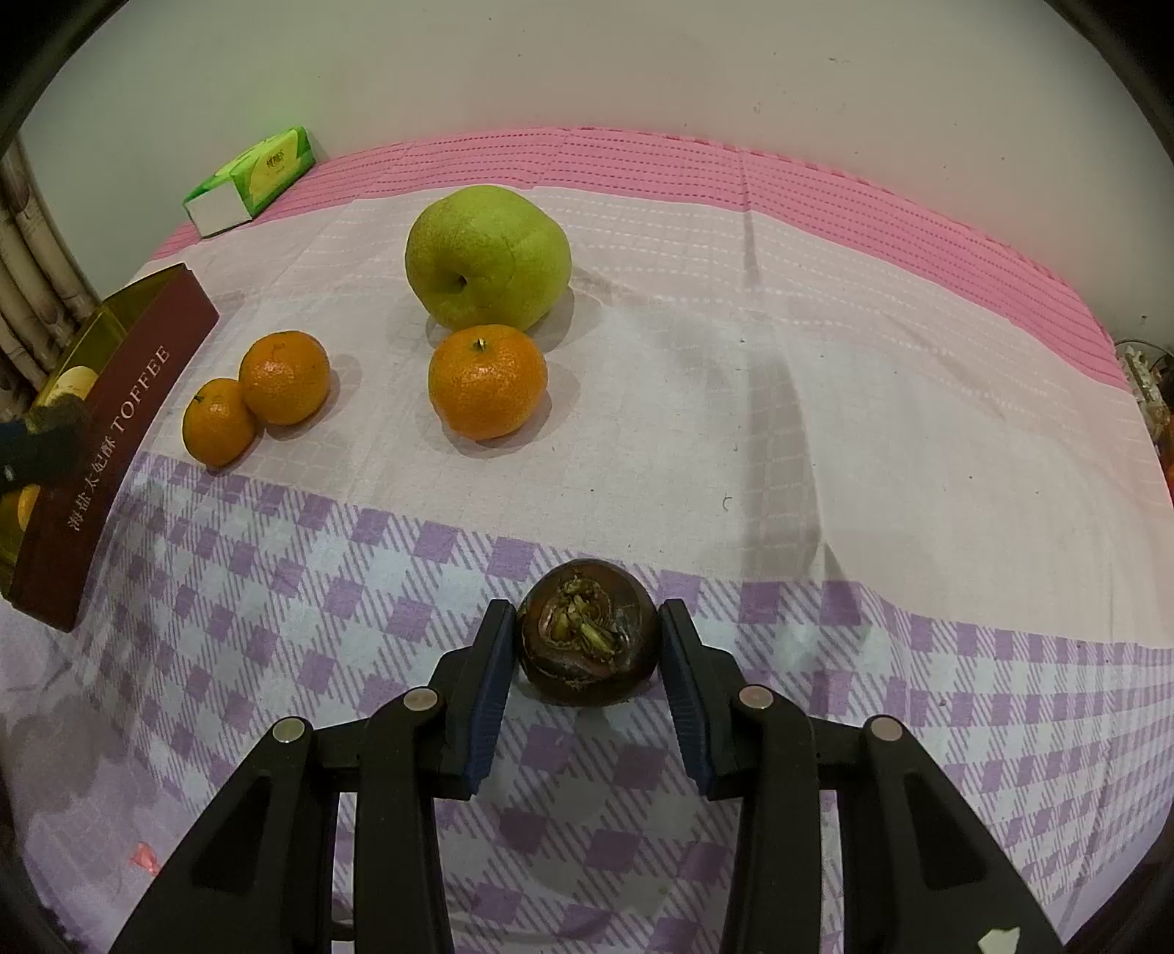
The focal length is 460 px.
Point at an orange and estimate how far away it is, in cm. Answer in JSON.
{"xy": [486, 372], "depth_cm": 12.7}
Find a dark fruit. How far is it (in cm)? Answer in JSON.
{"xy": [588, 624], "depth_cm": 10.0}
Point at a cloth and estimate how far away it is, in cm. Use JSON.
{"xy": [841, 425], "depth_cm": 15.8}
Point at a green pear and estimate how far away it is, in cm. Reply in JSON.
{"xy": [486, 256], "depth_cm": 13.1}
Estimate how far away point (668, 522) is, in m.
0.140
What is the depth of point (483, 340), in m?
0.130
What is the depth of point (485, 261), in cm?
13.2
